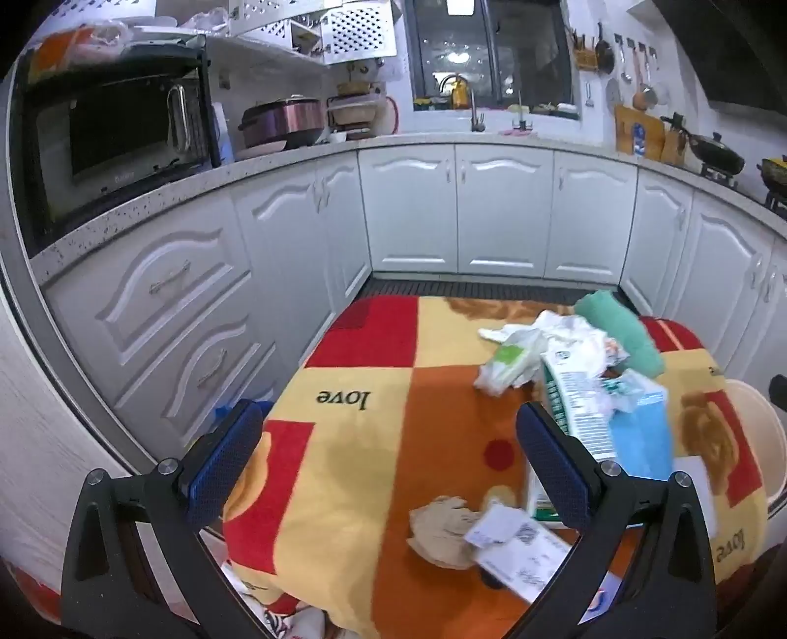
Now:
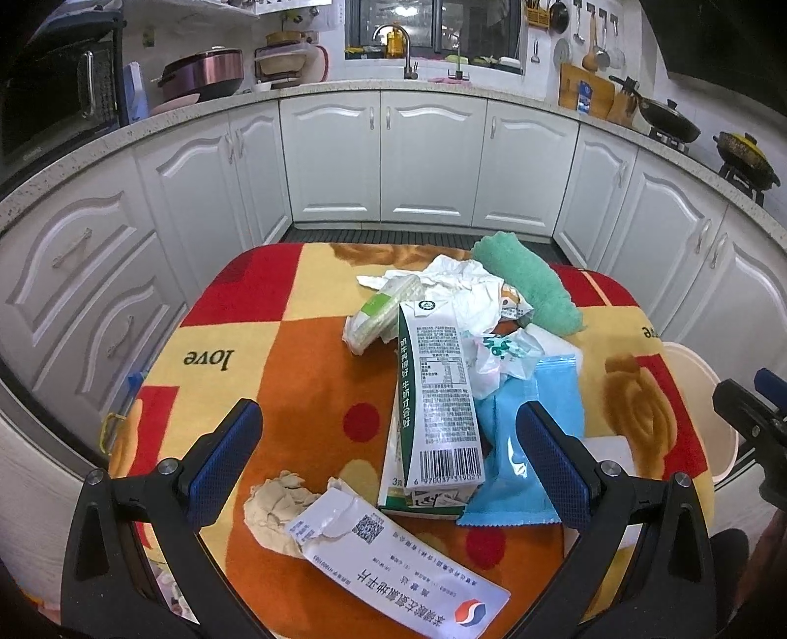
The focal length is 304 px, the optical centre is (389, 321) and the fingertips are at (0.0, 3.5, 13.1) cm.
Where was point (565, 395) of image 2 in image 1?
[657, 425]
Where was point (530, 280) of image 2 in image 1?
[625, 331]
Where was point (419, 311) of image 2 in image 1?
[558, 360]
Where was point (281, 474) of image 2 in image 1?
[440, 498]
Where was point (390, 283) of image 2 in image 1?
[517, 337]
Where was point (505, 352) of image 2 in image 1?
[616, 391]
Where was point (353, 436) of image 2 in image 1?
[493, 466]
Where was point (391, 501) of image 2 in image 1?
[540, 512]
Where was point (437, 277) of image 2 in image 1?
[551, 331]
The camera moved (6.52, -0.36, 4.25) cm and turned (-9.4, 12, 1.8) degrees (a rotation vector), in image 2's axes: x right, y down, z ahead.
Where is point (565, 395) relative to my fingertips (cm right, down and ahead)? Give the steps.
In image 1: (657, 425)
Lens distortion: too large to triangulate
Depth ≈ 18.3 cm
Right of the camera ≈ 12.5 cm
Down from the camera ≈ 5.2 cm
From the fingertips = (right, down, depth) - fingertips = (12.5, 5.2, 18.3) - (0.0, 3.5, 13.1) = (12.5, 1.7, 5.2) cm
If I closed now, would that point be between the fingertips? no
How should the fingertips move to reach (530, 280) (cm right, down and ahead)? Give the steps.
In image 1: (625, 331)
Lens distortion: too large to triangulate
Depth ≈ 25.9 cm
Right of the camera ≈ 13.2 cm
Down from the camera ≈ -3.9 cm
From the fingertips = (right, down, depth) - fingertips = (13.2, -3.9, 25.9) - (0.0, 3.5, 13.1) = (13.2, -7.4, 12.8) cm
If I closed now, would that point be between the fingertips? no
